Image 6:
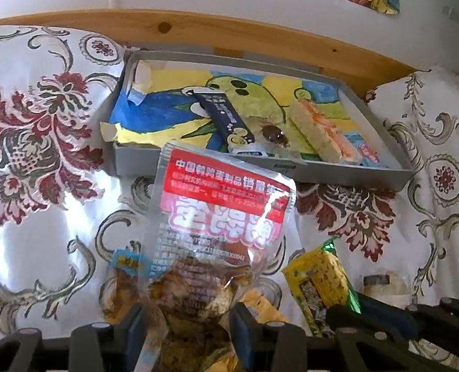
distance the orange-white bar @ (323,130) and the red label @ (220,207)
29 cm

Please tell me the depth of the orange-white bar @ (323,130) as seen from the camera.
39 cm

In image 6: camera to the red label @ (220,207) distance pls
13 cm

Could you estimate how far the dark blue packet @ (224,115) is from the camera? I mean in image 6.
40 cm

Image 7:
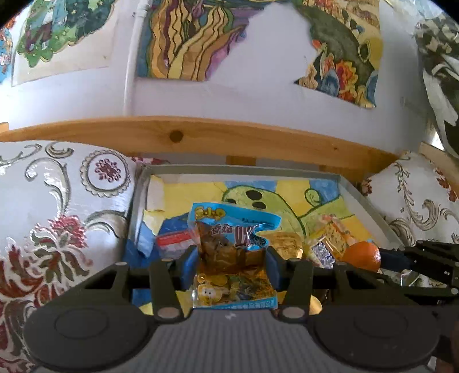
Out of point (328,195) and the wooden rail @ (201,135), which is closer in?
the wooden rail @ (201,135)

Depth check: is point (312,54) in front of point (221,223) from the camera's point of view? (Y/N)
N

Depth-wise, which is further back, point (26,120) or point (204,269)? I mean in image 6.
point (26,120)

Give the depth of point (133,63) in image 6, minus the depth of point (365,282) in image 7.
37 cm

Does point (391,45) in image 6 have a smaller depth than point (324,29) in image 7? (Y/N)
N

